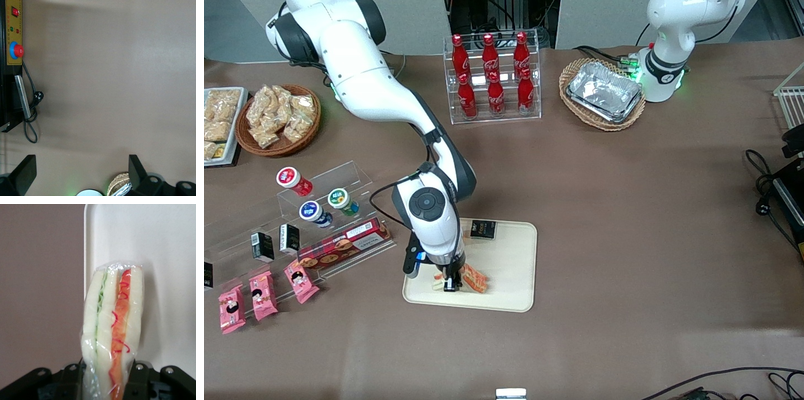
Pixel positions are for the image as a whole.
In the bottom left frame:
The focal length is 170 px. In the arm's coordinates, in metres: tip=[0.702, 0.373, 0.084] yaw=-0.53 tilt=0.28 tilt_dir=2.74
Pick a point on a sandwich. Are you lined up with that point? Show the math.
Sandwich: pixel (111, 333)
Spot straight below the gripper: (111, 352)
Error right in the image: about 0.009 m
Error up in the image: about 0.028 m
Image right, in the arm's axes = (cos(yaw), sin(yaw)) = (cos(-0.53), sin(-0.53)) = (0.863, -0.506)
Image up, in the arm's axes = (-sin(yaw), cos(yaw)) = (0.506, 0.863)
Move = error right * image right + error up * image up = 0.009 * (0.863, -0.506) + 0.028 * (0.506, 0.863) = (0.022, 0.020) m
New position = tip + move = (0.702, 0.373) + (0.022, 0.020) = (0.724, 0.393) m
Length of the move = sqrt(0.022^2 + 0.020^2) = 0.030 m
Lined up (within 0.02 m)? 0.030 >= 0.02, so no
